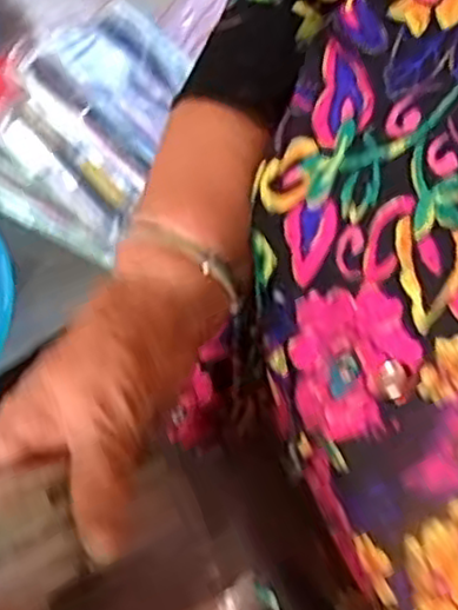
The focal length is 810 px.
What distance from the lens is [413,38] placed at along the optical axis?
0.266 metres

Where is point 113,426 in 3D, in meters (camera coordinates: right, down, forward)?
(-0.044, 0.046, 0.313)

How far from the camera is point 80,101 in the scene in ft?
2.137

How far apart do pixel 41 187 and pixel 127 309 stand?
0.388 metres

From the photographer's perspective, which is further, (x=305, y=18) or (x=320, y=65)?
(x=305, y=18)

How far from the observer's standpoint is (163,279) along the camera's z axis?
0.347m

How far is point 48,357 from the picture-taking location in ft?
1.102

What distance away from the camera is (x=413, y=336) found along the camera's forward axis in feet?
0.865

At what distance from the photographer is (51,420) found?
0.322m

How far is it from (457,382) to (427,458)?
30 millimetres

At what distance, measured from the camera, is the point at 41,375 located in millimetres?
333

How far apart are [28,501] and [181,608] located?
0.249 feet

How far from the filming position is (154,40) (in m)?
0.736

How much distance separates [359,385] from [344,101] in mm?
102

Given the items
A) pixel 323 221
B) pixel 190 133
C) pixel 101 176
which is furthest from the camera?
pixel 101 176

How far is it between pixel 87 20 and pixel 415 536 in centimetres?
56.9

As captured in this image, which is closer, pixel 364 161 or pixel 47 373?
pixel 364 161

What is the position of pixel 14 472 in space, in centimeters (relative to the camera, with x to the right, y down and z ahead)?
(-8.4, 6.5, 32.3)

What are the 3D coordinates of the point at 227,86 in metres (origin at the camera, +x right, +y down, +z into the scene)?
(0.000, -0.105, 0.382)

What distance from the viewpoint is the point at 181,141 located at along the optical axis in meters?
0.375

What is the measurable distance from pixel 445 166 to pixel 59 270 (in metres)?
0.517

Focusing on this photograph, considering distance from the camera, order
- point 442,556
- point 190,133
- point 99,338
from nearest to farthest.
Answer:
point 442,556, point 99,338, point 190,133

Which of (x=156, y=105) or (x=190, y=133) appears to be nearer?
(x=190, y=133)
